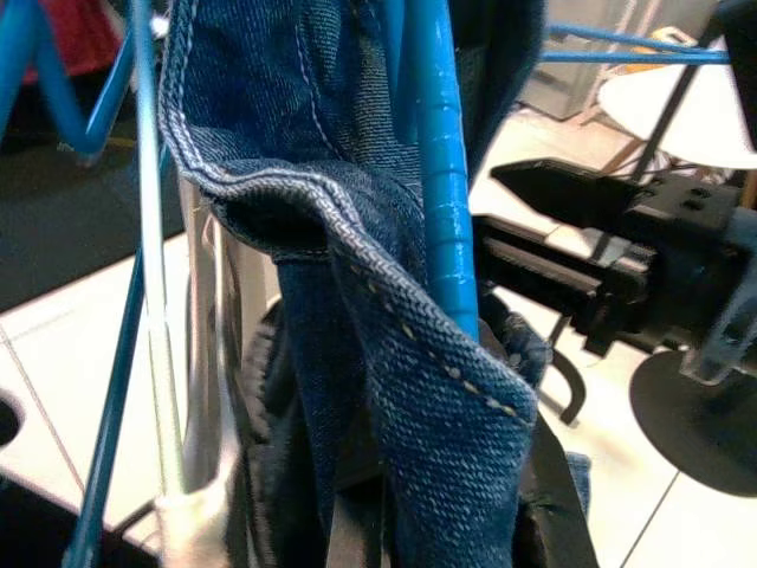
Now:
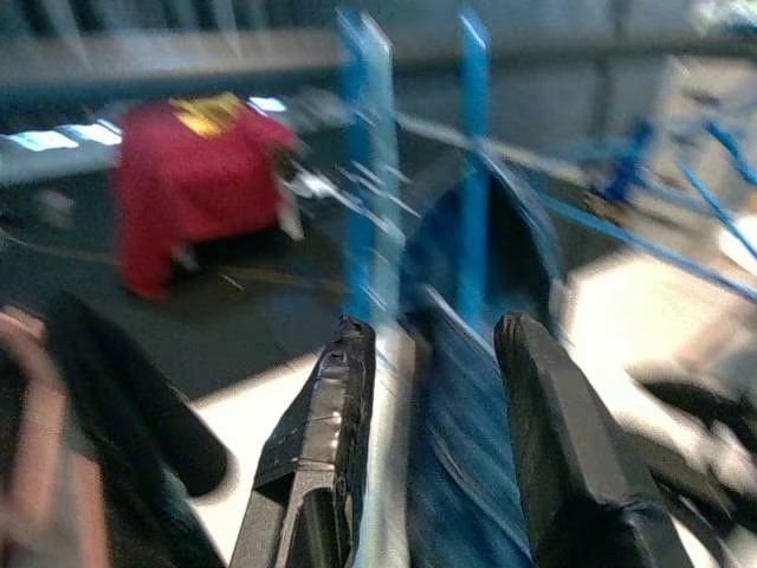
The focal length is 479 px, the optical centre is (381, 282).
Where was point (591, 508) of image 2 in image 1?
on the gripper
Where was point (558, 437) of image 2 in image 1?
on the gripper
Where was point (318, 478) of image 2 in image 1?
moved
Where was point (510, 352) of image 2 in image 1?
on the gripper
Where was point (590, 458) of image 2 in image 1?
on the gripper
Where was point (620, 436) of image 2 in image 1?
on the gripper
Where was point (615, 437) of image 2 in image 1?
on the gripper
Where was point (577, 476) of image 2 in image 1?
on the gripper
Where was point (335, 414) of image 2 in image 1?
moved
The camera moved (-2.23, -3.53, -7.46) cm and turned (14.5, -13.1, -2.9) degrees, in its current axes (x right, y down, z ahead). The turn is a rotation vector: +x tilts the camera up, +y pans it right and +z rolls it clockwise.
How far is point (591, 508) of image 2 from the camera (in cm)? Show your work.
In image 1: it moves with the camera, so can't triangulate
Depth by eye ≈ 6.1 cm
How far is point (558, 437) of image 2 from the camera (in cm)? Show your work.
In image 1: it moves with the camera, so can't triangulate
Depth by eye ≈ 6.9 cm
